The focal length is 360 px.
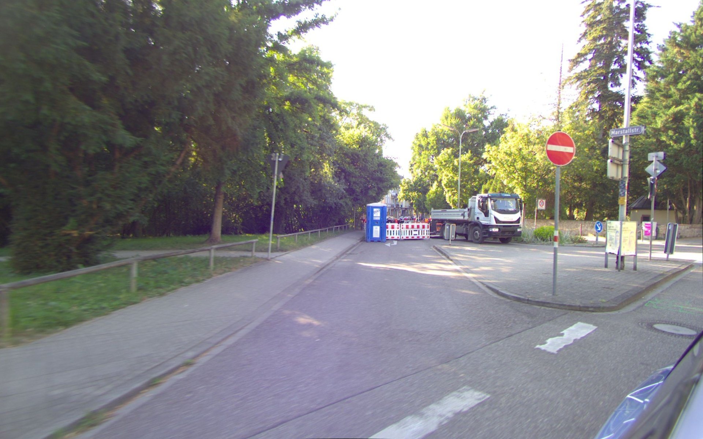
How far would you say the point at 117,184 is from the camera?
7116 millimetres

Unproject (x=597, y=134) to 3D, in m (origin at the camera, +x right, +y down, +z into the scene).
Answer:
(23.00, -7.12, 33.40)

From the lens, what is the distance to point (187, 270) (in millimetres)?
7802

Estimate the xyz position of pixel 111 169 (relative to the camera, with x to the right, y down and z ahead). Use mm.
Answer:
(-4840, -907, 7462)

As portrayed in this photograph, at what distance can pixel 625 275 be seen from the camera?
828cm

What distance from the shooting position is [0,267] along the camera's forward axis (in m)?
7.52

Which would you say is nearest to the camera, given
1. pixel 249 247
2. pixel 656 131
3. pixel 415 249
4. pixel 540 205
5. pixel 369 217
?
pixel 249 247

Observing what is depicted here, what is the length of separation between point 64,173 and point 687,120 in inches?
1461

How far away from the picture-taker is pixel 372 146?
33.9m

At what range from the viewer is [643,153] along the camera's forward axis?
27978 millimetres

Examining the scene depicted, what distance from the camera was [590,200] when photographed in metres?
32.9

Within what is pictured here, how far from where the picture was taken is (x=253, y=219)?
1295 inches

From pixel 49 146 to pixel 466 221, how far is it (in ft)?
65.2

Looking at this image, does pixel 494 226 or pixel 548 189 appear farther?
pixel 548 189

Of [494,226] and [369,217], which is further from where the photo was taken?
[369,217]

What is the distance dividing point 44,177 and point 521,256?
43.5 feet

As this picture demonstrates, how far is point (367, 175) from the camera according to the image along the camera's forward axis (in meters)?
33.6

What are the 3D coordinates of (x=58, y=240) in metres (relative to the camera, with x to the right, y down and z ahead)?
(-5.59, 0.47, 7.04)

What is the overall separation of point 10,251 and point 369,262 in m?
8.48

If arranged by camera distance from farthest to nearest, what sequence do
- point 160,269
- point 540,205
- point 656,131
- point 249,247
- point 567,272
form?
point 540,205
point 656,131
point 249,247
point 567,272
point 160,269

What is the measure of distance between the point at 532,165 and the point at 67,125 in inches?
1285

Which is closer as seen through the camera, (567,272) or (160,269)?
(160,269)

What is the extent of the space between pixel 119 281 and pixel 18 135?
310cm
